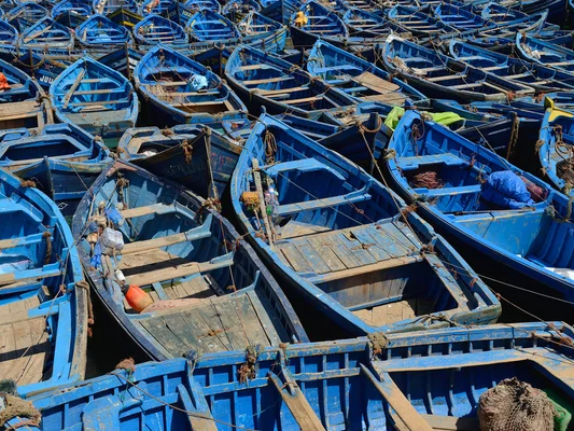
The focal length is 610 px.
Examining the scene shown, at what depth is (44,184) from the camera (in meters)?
10.7

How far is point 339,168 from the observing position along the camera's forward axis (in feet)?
37.4

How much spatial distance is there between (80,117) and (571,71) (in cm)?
1356

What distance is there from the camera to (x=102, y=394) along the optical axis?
623 centimetres

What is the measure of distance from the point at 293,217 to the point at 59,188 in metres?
4.19

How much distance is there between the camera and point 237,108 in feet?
48.2

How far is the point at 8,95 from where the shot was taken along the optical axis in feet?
50.0

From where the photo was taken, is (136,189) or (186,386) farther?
(136,189)

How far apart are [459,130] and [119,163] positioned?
6.98 m

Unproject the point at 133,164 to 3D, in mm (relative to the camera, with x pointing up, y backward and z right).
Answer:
(919, -10986, -2766)

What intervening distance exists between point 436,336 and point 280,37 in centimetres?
1580

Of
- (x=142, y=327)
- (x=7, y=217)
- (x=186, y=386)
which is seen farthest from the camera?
(x=7, y=217)

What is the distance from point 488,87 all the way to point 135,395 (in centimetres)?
1343

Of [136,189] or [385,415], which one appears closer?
[385,415]

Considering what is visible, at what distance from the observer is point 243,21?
23.1m

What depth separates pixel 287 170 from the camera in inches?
442

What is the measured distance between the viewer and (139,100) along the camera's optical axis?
50.7ft

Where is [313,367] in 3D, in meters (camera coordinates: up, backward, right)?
(-1.74, -6.96, 0.31)

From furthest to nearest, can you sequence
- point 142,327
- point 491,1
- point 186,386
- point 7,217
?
point 491,1 → point 7,217 → point 142,327 → point 186,386

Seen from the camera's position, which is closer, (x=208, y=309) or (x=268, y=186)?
(x=208, y=309)

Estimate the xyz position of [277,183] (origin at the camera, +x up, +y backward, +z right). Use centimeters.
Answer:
(61, -1177, -19)

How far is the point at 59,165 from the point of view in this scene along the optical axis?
10.6m

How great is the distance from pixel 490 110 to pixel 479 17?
11629 mm
